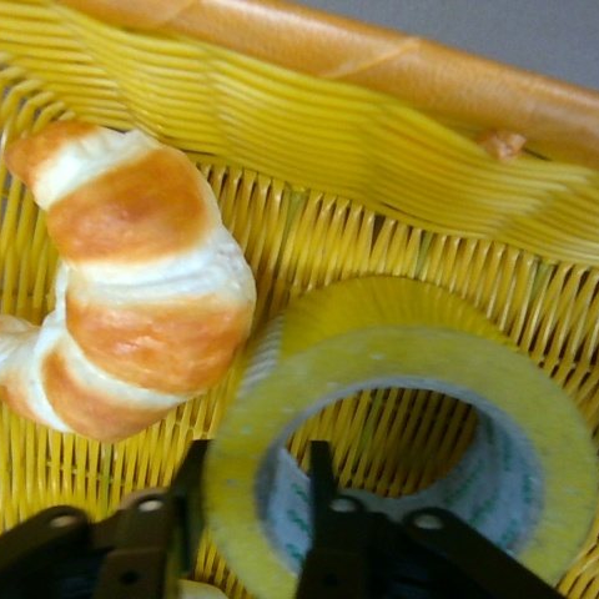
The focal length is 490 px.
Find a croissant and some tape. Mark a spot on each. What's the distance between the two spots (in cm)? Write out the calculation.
Croissant: pixel (130, 282), depth ≈ 12.3 cm
Tape: pixel (424, 361), depth ≈ 12.4 cm
Gap across the image ≈ 7.8 cm
Depth gap = 12.4 - 12.3 = 0.1 cm
Distance = sqrt(gap across the image^2 + depth gap^2) = sqrt(7.8^2 + 0.1^2) = 7.8 cm
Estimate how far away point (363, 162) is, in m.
0.133
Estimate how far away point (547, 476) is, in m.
0.135
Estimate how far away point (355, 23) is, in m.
0.094
